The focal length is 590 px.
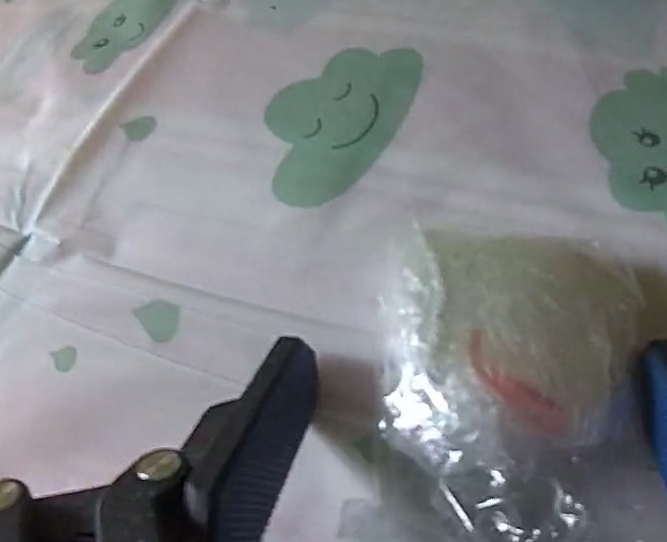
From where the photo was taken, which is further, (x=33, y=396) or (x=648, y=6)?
(x=648, y=6)

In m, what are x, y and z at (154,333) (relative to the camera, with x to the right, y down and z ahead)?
(-0.046, 0.016, 0.144)

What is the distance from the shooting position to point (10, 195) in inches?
7.12

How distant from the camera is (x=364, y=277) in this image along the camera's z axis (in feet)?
0.469

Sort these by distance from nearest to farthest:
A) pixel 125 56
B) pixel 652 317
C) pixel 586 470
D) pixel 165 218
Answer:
pixel 586 470, pixel 652 317, pixel 165 218, pixel 125 56

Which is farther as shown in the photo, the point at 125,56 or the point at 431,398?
the point at 125,56

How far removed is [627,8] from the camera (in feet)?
0.572

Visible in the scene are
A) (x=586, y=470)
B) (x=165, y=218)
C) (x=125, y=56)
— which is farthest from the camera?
(x=125, y=56)

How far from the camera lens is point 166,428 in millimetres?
130

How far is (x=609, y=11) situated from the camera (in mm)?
176

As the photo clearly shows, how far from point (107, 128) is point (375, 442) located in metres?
0.138

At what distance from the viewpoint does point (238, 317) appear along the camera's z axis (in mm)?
143

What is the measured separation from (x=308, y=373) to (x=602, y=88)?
125 mm

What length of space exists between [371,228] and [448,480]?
68 millimetres

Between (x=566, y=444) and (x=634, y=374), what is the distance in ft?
0.074

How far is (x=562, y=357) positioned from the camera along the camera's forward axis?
0.334 ft

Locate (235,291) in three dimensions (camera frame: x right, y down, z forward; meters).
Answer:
(-0.025, 0.005, 0.147)

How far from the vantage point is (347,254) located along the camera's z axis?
14.8cm

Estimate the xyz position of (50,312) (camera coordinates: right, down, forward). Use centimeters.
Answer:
(-8.1, 1.3, 15.2)

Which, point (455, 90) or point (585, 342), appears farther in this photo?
point (455, 90)

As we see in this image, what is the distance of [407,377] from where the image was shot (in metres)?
0.112

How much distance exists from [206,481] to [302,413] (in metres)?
0.041
